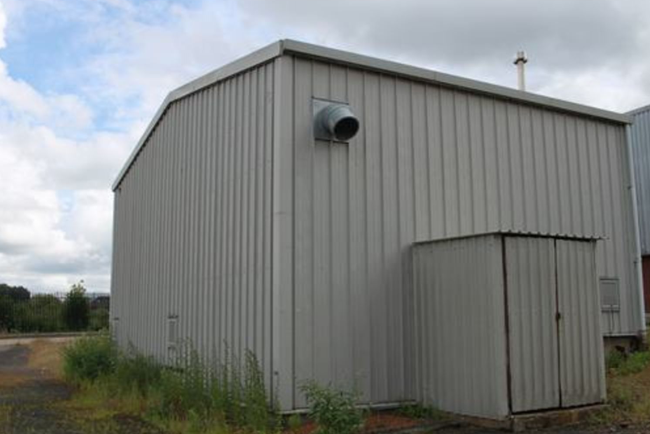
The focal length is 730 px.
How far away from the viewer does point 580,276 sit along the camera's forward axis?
954 cm

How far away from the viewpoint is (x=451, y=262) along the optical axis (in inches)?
376

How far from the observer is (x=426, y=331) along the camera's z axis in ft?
32.2

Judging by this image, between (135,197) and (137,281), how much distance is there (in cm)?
200

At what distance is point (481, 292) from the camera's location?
891 cm

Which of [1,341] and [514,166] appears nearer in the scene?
[514,166]

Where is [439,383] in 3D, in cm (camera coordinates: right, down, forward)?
(150, 218, 955)

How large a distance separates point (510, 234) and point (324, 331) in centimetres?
267

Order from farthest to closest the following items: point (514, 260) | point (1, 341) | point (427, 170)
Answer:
point (1, 341)
point (427, 170)
point (514, 260)

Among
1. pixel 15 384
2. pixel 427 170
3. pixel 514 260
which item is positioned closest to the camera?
pixel 514 260

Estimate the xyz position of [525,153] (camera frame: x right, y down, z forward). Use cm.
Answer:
(333, -106, 1214)

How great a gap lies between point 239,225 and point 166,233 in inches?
149

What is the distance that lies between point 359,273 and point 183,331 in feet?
12.9

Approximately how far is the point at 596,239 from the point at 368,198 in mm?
3069

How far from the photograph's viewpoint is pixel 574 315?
9400 millimetres

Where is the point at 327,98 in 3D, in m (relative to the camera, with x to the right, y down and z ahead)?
(0.03, -1.63, 10.05)

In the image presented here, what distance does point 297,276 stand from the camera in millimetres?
9352

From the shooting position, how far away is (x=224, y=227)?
35.7 ft

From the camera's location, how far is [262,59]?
10014 mm

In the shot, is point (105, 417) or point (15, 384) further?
point (15, 384)

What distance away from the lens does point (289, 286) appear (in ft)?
30.5

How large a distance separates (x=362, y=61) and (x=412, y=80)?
0.99 metres

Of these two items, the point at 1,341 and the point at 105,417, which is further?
the point at 1,341
